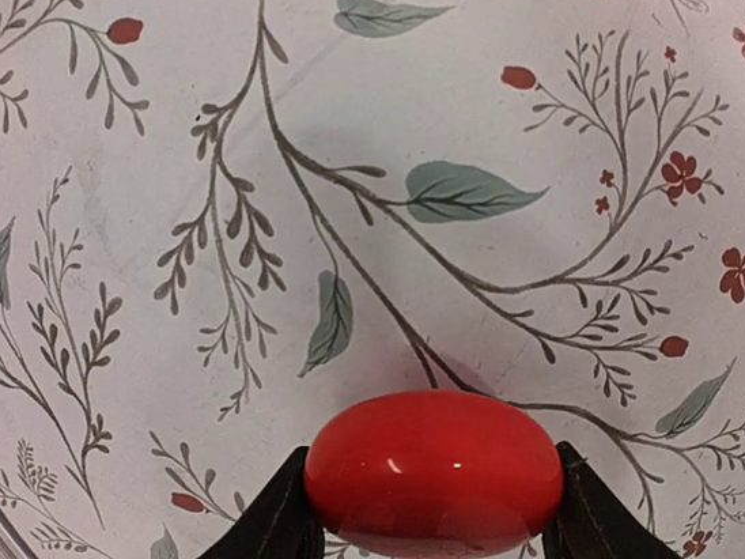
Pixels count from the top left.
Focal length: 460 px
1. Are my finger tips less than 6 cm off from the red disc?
Yes.
